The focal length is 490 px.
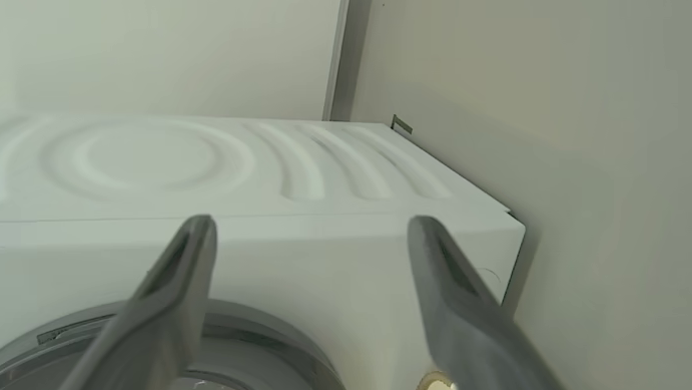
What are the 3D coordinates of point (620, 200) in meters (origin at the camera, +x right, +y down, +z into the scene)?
(0.283, 0.006, 0.545)

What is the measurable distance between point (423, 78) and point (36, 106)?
2.384 feet

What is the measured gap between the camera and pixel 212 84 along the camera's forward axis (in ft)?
3.326

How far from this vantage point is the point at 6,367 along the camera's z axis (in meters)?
0.407

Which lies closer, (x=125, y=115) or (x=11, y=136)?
(x=11, y=136)

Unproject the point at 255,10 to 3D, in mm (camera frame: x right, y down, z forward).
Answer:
(-183, -369, 992)

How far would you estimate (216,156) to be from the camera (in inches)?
27.79

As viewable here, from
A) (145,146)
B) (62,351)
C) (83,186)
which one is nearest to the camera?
(62,351)

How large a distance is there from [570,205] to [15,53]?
0.933 metres

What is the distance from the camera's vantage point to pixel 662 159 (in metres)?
0.506

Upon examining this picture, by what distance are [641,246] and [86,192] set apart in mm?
583

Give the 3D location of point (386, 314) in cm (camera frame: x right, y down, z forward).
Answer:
(4.6, 14.1, 58.9)

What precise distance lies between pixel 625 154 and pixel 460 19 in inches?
14.89

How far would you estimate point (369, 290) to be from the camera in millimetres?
564

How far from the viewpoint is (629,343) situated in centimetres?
52.5

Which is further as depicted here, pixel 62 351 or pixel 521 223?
pixel 521 223

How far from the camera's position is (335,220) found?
0.565 metres

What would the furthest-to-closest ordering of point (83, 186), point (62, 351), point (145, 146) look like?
point (145, 146)
point (83, 186)
point (62, 351)

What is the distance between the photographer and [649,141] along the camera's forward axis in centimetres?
52.1

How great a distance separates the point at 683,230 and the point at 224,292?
1.443ft

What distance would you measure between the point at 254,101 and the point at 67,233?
675 mm

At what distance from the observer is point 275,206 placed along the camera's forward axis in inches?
22.65

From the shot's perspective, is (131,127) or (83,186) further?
(131,127)
